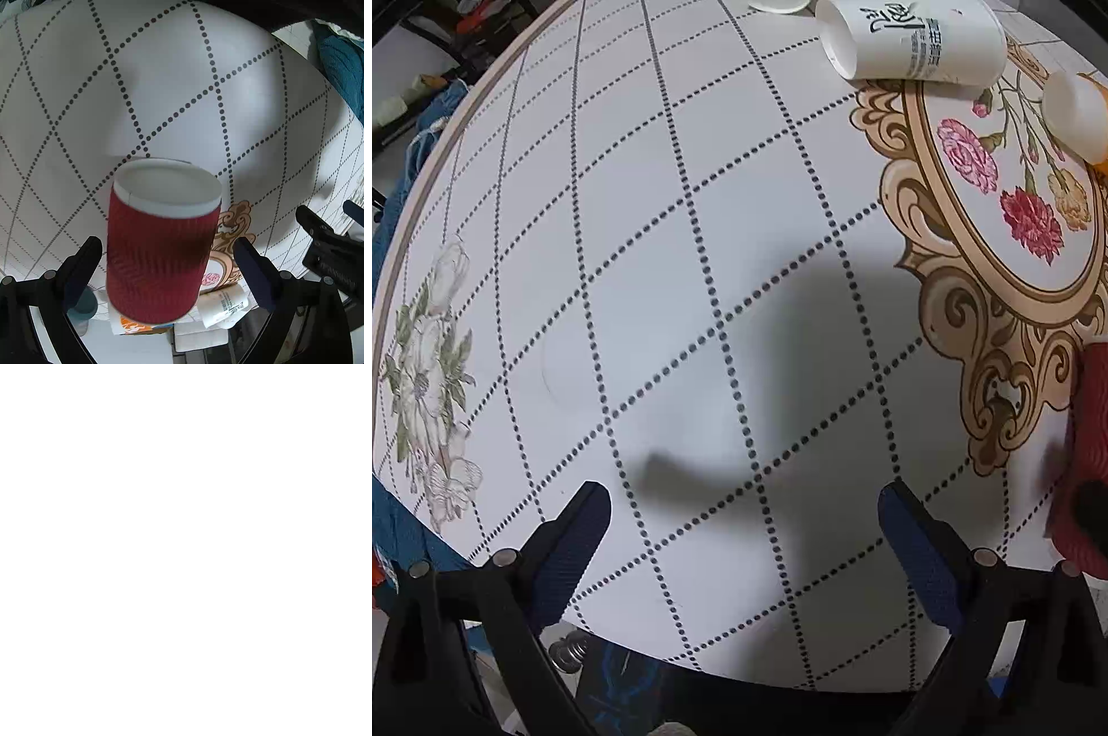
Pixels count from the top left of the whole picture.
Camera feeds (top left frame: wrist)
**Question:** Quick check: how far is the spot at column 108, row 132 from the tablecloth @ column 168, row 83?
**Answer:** 0.048 metres

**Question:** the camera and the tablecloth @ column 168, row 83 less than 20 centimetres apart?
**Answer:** yes

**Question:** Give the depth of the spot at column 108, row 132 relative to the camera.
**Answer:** 0.101 metres

